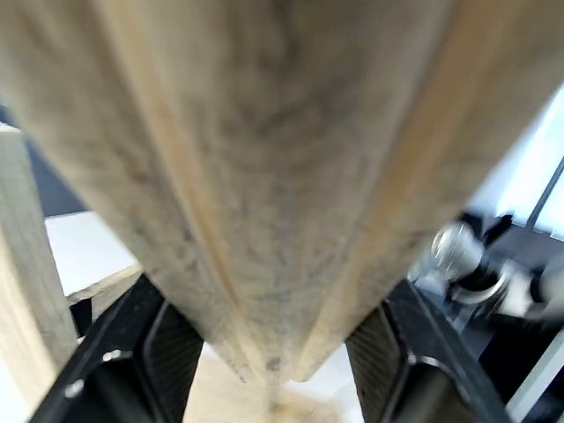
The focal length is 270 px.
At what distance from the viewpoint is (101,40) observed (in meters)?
0.031

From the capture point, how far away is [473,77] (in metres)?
0.033

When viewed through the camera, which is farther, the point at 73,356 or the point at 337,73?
the point at 73,356

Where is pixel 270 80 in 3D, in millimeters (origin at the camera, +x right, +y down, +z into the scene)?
(-2, -18, 33)

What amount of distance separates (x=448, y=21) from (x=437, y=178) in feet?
0.065

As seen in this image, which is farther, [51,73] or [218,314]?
[218,314]

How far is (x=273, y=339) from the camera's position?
0.068 metres

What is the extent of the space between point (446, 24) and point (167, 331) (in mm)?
71

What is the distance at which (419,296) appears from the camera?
63mm

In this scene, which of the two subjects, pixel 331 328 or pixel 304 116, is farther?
pixel 331 328

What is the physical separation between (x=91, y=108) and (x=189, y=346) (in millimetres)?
57

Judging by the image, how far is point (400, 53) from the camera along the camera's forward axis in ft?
0.106

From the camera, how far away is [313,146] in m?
0.037

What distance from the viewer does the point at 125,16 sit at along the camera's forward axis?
3.1 cm

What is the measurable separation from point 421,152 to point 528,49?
16 mm

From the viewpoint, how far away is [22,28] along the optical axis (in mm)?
29

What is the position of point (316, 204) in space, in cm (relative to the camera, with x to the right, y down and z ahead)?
(0.5, -0.3, 4.3)

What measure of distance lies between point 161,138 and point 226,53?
0.015m

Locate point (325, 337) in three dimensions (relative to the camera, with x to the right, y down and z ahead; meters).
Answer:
(0.011, 0.029, 0.070)

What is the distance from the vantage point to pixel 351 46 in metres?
0.031
